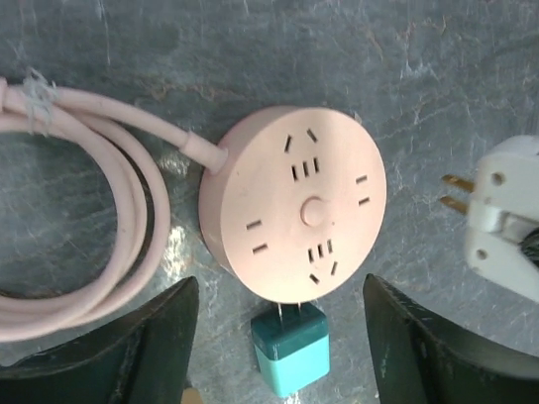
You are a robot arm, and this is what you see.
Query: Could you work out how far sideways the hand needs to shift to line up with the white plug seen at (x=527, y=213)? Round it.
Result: Right 9 cm.
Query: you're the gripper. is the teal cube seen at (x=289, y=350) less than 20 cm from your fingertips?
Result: Yes.
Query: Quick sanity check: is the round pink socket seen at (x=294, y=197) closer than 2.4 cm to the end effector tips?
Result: No.
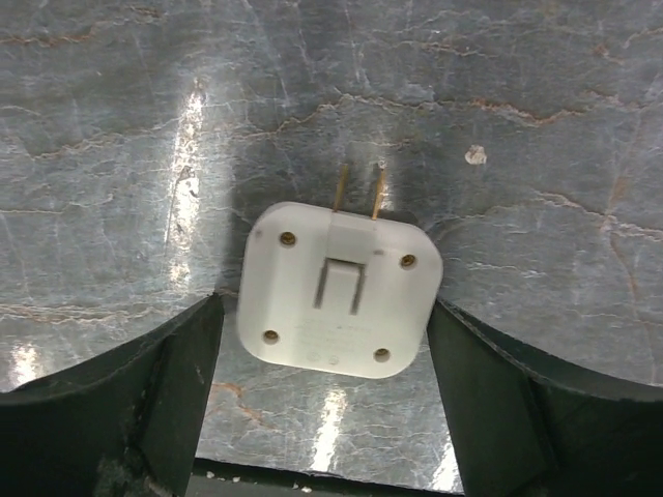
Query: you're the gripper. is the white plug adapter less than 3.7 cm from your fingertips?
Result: Yes.
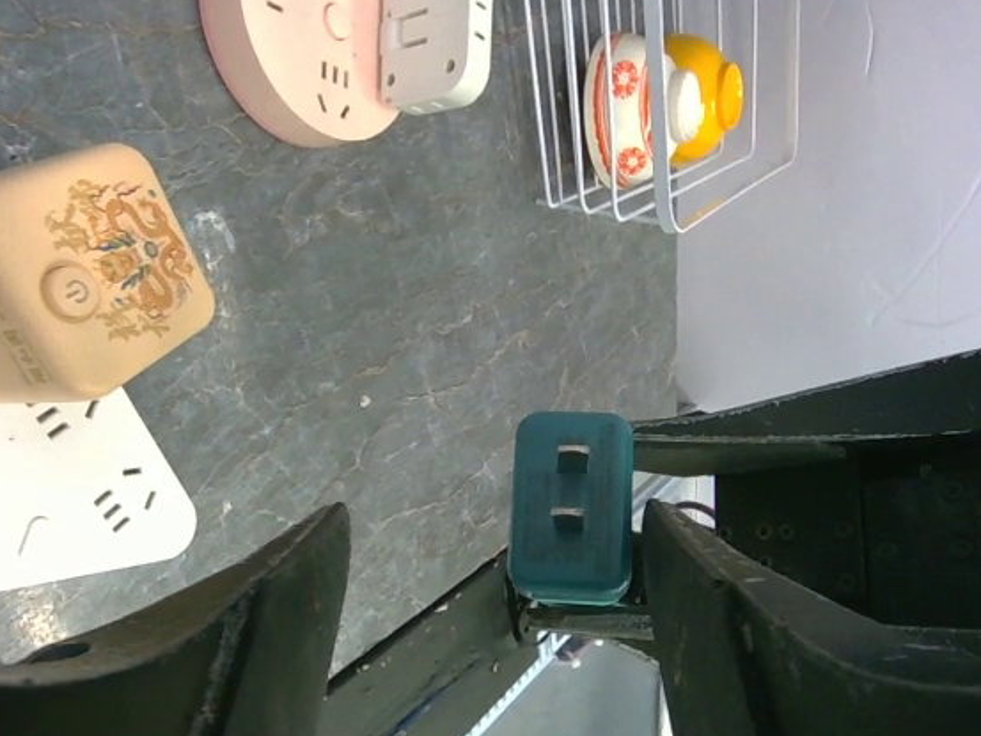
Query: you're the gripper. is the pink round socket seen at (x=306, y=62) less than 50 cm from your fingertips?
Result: Yes.
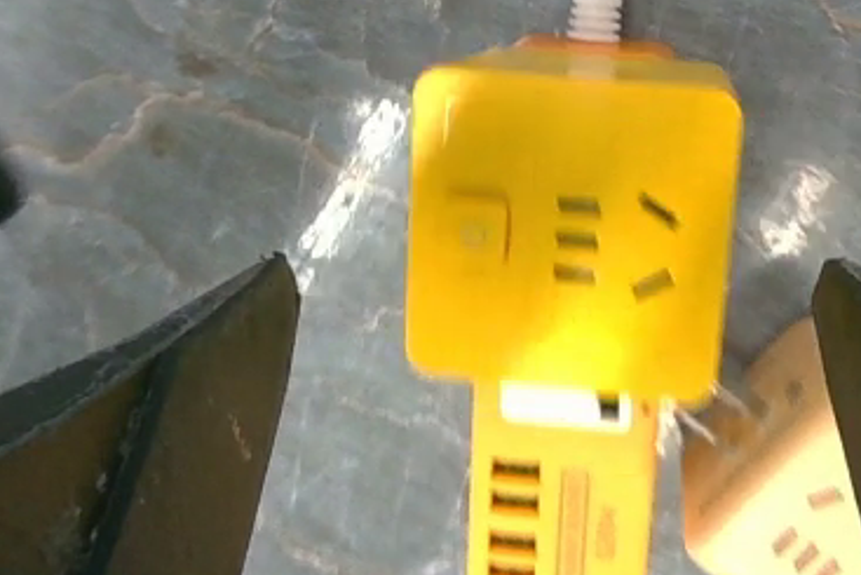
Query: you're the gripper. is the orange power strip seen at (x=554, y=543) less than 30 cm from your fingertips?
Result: Yes.
